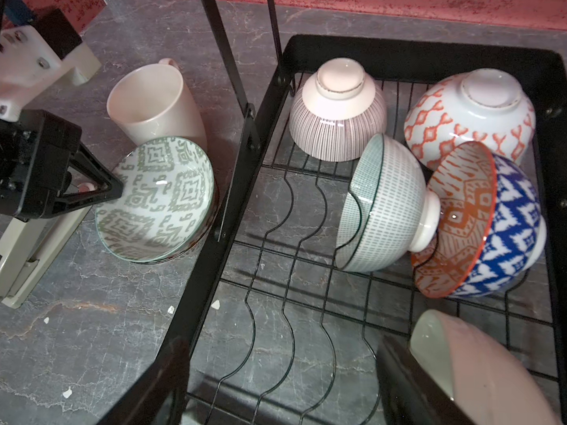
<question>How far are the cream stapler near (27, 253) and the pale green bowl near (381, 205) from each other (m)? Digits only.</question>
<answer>0.37</answer>
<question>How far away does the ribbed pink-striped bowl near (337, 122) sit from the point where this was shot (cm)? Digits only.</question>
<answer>27</answer>
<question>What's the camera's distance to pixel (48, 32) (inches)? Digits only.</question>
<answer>7</answer>
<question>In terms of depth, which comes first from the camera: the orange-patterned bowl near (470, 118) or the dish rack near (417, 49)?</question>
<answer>orange-patterned bowl</answer>
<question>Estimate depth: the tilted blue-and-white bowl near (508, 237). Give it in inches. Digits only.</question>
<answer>6</answer>
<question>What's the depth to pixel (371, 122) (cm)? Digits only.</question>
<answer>27</answer>
